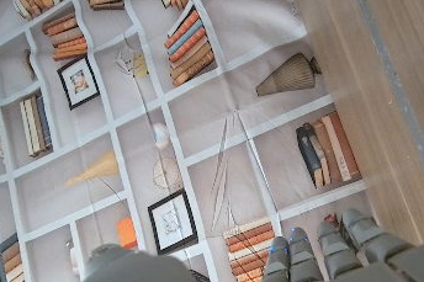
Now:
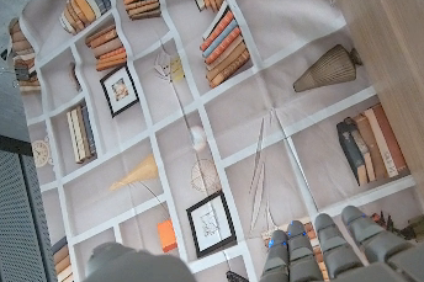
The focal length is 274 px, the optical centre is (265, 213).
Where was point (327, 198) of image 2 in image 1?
[286, 199]
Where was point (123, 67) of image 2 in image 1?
[83, 58]
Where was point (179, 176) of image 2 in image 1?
[140, 173]
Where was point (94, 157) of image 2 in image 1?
[49, 150]
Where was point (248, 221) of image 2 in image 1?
[210, 219]
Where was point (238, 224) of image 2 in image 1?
[200, 223]
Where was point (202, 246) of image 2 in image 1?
[163, 245]
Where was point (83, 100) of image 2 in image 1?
[38, 90]
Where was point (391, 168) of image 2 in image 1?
[345, 172]
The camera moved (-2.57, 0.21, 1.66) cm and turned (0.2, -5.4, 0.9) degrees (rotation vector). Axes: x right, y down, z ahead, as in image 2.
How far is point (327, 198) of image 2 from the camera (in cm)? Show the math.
In image 1: (286, 199)
Lens distortion: small
Without the rotation = (286, 199) rotated by (-0.2, 5.4, -0.9) degrees = (312, 199)
Shift in x = 312 − 327 = -15 px
Pixels from centre = 312 − 265 = 47 px
Depth = (focal length × move right − pixels from centre × move ahead) / shift = (274 × (-2.57) − 47 × 1.66) / (-15) = (-704.18 − 78.02) / (-15) = -782.2 / (-15) = 52.1 cm
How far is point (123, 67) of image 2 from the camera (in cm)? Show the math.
In image 1: (83, 58)
Lens distortion: small, but non-square pixels can throw off triangulation
Depth by eye ≈ 70.4 cm
